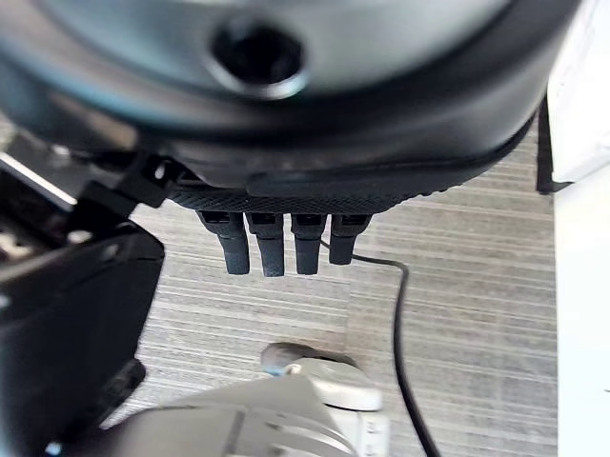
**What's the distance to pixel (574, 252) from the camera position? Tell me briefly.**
Around 62.9 centimeters.

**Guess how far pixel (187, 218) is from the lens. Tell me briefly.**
Estimated at 66.1 centimeters.

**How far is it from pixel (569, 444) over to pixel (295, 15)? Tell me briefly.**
Somewhere around 89.2 centimeters.

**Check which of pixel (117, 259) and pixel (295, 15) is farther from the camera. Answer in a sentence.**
Pixel (117, 259) lies farther out.

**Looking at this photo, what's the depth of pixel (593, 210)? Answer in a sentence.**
It's 59.3 centimeters away.

